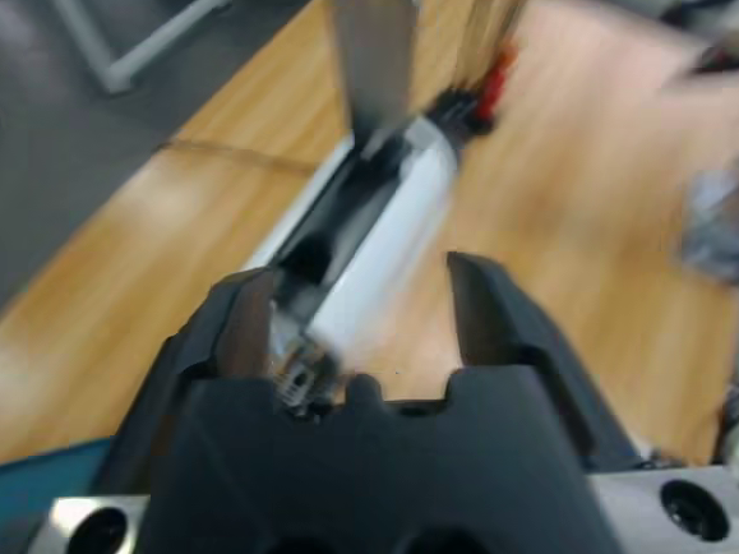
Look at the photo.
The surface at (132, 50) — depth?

Depth: 167.5 cm.

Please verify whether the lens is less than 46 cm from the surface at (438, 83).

No

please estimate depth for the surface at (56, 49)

The depth is 169.7 cm.

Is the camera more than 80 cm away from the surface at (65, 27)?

Yes

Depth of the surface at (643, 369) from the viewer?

Looks like 45.8 cm.

